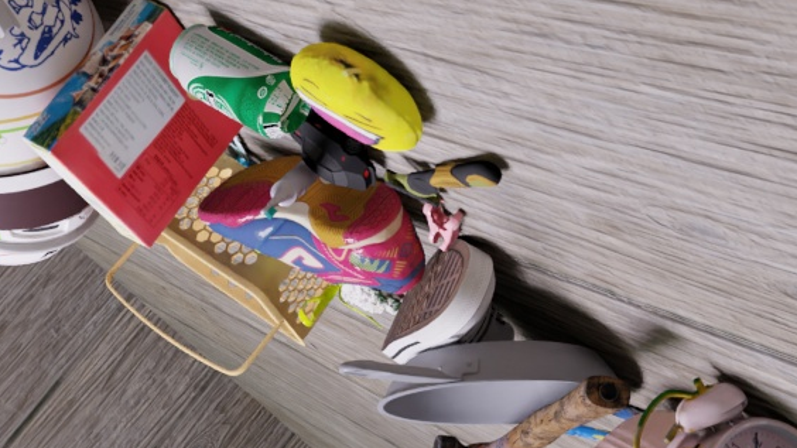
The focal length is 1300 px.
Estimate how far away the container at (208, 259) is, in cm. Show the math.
Edge pixels: (176, 212), (304, 344)
True size parallel to the image plane ≈ 16.9 cm
Apparent size = √((304 - 176)² + (344 - 212)²) = 184 px
Distance = focal length × true size / apparent size = 1300 × 16.9 / 184 = 119.4 cm
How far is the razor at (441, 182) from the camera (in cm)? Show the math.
Edge pixels: (391, 186), (502, 170)
True size parallel to the image plane ≈ 7.5 cm
Apparent size = √((502 - 391)² + (186 - 170)²) = 112 px
Distance = focal length × true size / apparent size = 1300 × 7.5 / 112 = 87.1 cm
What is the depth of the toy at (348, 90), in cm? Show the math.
Edge pixels: (295, 53), (421, 137)
True size parallel to the image plane ≈ 9.5 cm
Apparent size = √((421 - 295)² + (137 - 53)²) = 151 px
Distance = focal length × true size / apparent size = 1300 × 9.5 / 151 = 81.8 cm
